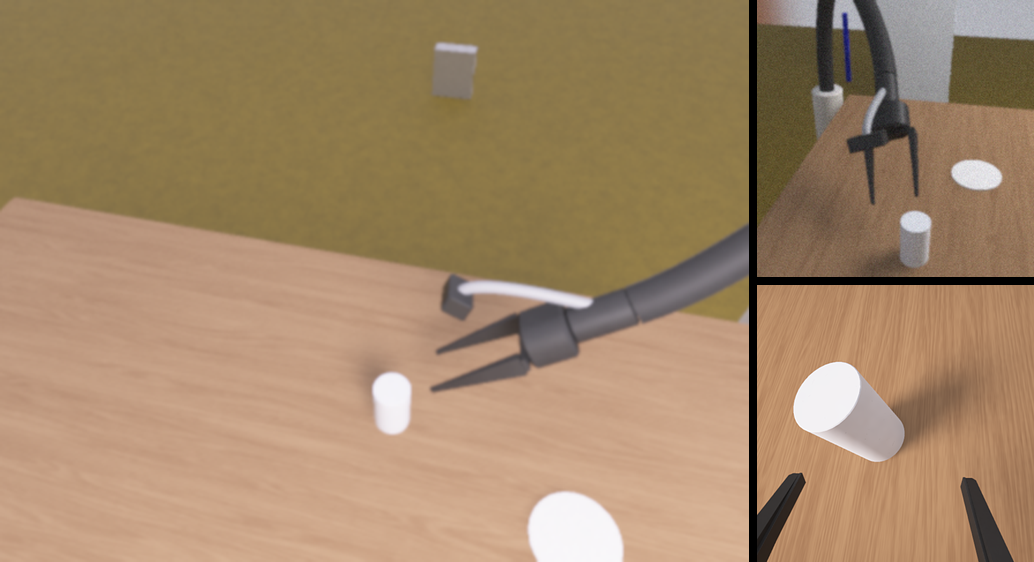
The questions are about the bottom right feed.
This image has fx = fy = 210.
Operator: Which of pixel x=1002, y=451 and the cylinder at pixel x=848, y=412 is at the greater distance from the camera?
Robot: It's pixel x=1002, y=451.
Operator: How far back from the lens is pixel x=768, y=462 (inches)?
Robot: I'd say 8.8 inches.
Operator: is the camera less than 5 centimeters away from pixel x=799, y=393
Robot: no
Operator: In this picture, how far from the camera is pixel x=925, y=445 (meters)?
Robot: Close to 0.170 meters.
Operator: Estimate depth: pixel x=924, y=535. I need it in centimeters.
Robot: Estimated at 14.5 centimeters.
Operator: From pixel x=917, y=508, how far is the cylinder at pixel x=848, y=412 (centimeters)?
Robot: ~9.1 centimeters
